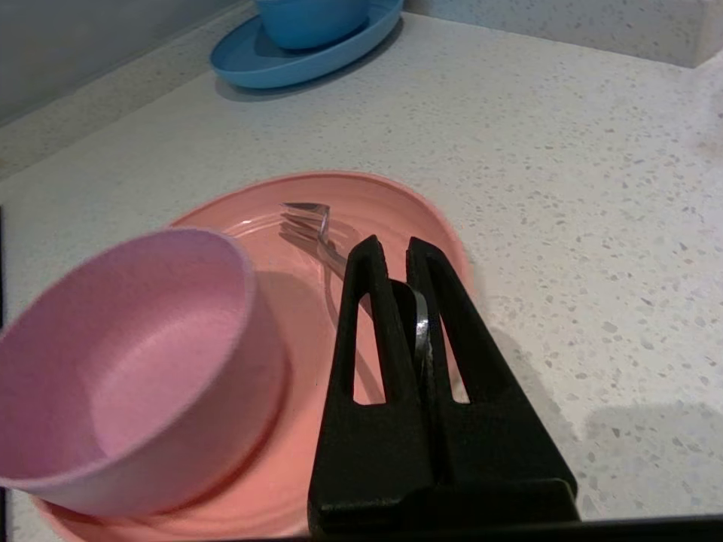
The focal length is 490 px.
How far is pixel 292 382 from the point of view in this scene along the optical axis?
0.21 meters

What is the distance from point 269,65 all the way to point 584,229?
39.0 centimetres

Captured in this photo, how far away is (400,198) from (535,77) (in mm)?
195

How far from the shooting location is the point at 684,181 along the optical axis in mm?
258

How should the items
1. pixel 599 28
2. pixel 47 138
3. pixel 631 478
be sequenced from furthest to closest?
pixel 47 138
pixel 599 28
pixel 631 478

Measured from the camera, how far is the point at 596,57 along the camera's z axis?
0.37 meters

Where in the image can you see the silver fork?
(320, 238)

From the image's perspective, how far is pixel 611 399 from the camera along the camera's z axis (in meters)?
0.19

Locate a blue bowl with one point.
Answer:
[312,19]

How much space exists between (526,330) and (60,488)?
0.19 m

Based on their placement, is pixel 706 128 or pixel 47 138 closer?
pixel 706 128

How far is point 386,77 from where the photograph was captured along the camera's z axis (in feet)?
1.42

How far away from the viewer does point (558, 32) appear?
397 mm

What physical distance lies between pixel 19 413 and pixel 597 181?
302mm

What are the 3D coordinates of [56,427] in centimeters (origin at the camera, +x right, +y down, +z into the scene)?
(-13.1, 6.7, 20.8)

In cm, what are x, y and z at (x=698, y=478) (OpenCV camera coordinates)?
(11.3, 7.0, 16.3)

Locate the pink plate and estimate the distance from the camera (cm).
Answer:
[403,217], 25.5 cm

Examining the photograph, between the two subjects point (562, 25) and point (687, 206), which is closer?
point (687, 206)

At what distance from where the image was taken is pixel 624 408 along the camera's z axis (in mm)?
185

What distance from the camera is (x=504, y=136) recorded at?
0.33 metres
